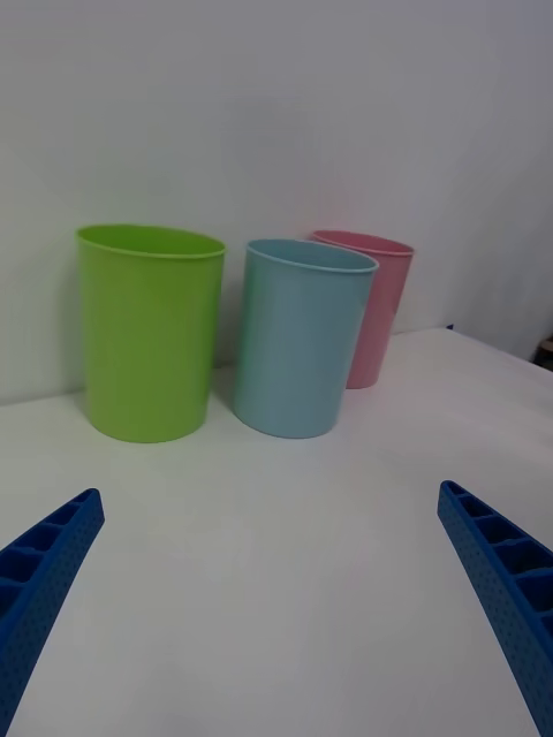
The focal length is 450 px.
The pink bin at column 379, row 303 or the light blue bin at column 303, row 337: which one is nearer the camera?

light blue bin

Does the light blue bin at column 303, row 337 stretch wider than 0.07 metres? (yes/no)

Yes.

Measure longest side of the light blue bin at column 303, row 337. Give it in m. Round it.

0.26

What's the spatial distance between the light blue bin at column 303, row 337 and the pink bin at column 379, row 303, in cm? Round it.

19

